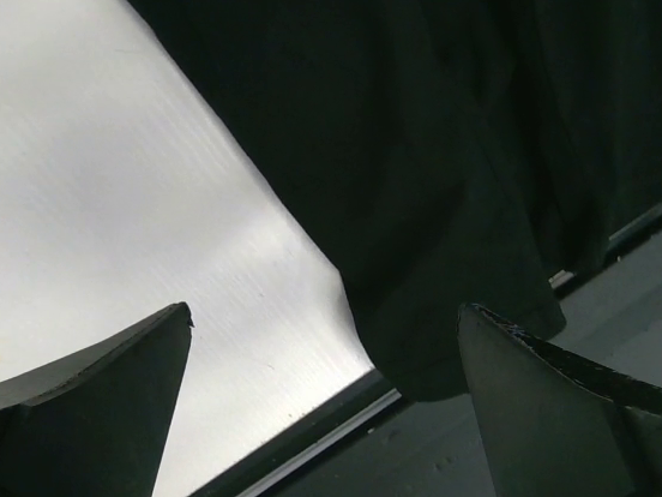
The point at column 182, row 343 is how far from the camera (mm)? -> Around 140 millimeters.
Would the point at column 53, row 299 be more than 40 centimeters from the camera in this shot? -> No.
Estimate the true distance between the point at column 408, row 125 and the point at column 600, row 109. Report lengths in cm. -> Around 10 centimeters.
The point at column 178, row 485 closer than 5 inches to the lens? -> No.
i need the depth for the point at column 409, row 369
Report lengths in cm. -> Around 25 centimeters.
